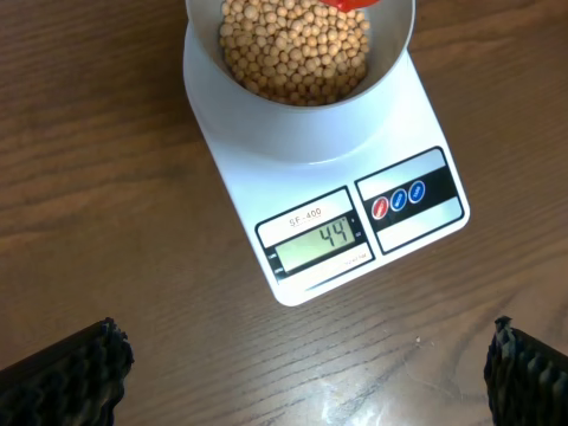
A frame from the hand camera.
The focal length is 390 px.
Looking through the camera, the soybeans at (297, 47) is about 22.9 centimeters away.
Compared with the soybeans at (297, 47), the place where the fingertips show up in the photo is lower.
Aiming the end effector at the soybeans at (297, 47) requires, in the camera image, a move up.
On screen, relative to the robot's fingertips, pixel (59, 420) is lower.
